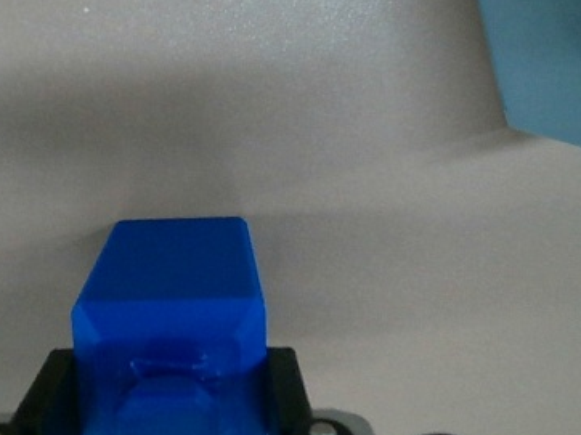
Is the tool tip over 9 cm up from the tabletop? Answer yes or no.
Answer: No.
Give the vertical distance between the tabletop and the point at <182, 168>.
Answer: The point at <182, 168> is 0.0 cm above the tabletop.
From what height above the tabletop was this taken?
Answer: The lens's height over the tabletop is 20.1 cm.
